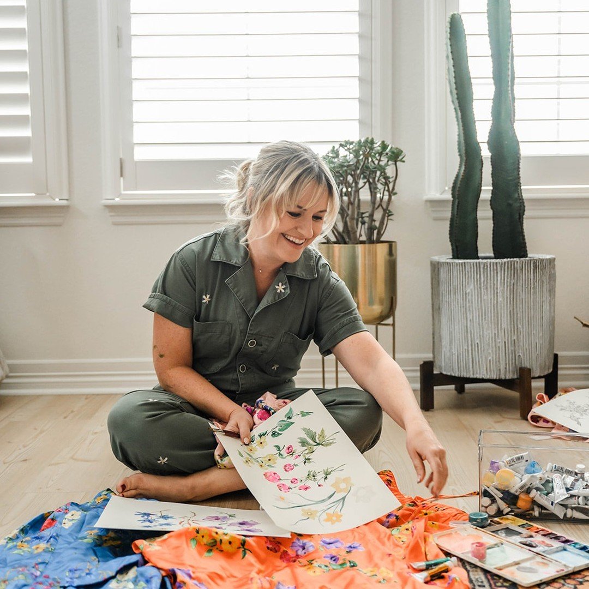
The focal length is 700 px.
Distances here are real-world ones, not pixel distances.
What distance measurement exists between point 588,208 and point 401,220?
0.67m

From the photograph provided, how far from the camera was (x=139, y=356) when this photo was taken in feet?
8.48

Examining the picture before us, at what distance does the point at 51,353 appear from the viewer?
8.46ft

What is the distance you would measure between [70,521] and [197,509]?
0.24m

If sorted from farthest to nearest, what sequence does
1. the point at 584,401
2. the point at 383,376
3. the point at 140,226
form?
the point at 140,226 → the point at 584,401 → the point at 383,376

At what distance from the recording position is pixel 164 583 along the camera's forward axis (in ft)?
3.40

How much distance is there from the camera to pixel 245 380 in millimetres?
1631

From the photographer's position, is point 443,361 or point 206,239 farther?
point 443,361

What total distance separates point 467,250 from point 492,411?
0.52 metres

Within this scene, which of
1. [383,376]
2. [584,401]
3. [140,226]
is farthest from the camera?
[140,226]

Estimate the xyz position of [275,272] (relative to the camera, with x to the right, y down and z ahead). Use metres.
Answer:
(-0.04, -0.05, 1.64)

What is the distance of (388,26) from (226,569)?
198cm

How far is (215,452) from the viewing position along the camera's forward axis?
149 cm

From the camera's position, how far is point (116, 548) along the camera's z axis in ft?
3.82

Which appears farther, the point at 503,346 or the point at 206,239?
the point at 503,346

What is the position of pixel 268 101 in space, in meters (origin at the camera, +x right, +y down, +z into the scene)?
(-0.09, -0.68, 2.50)

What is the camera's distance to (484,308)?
7.14 ft

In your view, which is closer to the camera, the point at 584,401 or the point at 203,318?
the point at 203,318

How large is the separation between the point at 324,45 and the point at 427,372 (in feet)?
3.89

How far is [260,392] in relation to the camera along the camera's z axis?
167 cm

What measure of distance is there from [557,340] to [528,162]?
66 centimetres

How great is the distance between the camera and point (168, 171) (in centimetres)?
251

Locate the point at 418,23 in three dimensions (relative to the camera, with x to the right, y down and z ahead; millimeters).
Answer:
(434, -952, 2477)
